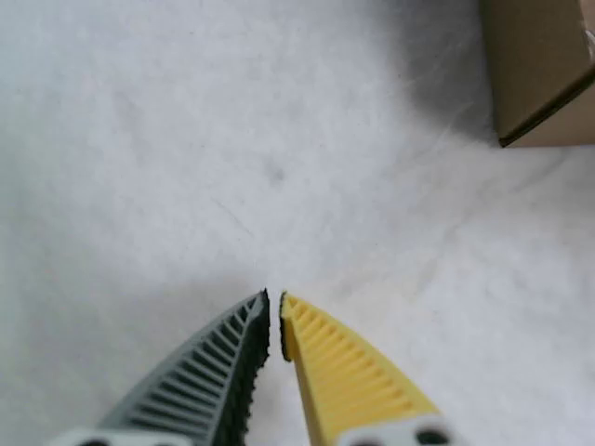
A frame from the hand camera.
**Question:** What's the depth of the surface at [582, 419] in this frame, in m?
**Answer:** About 0.141 m.

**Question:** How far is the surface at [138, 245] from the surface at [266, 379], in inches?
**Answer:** About 2.7 in.

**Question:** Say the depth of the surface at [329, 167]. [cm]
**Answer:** About 15.8 cm.

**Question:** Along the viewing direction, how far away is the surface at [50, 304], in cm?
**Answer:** About 15.3 cm.

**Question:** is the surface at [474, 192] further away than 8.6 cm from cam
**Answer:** Yes.

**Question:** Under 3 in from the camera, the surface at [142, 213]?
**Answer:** No.

